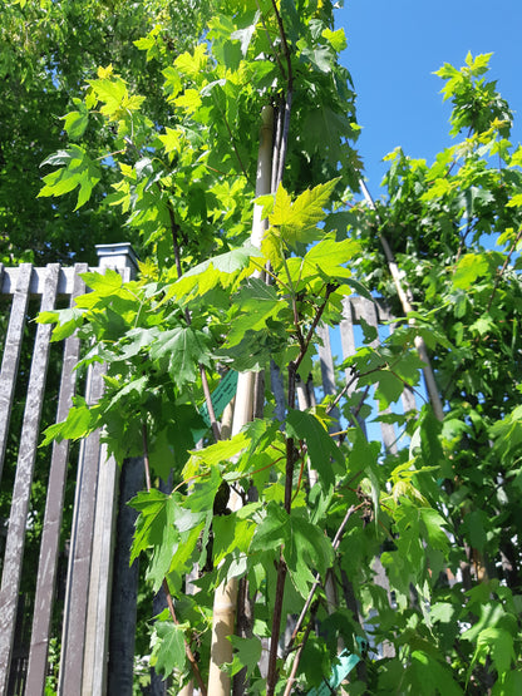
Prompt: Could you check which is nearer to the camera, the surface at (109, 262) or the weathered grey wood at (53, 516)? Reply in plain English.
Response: Comparing the surface at (109, 262) and the weathered grey wood at (53, 516), the smaller distance from the camera belongs to the weathered grey wood at (53, 516).

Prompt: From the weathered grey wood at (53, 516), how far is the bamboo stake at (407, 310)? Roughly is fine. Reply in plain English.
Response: The vector from the weathered grey wood at (53, 516) to the bamboo stake at (407, 310) has a length of 131cm.

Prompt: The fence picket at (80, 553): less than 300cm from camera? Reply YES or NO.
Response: YES.

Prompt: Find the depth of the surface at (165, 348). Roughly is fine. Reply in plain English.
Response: The distance between the lens and the surface at (165, 348) is 149cm.

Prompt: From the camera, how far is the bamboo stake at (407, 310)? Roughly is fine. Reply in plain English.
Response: The bamboo stake at (407, 310) lies at roughly 279cm from the camera.

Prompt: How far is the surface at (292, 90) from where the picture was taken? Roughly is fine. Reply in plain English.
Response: The camera sees the surface at (292, 90) at a depth of 163cm.

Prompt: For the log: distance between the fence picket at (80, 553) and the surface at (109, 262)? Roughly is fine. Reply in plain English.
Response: The actual distance between the fence picket at (80, 553) and the surface at (109, 262) is close to 88cm.

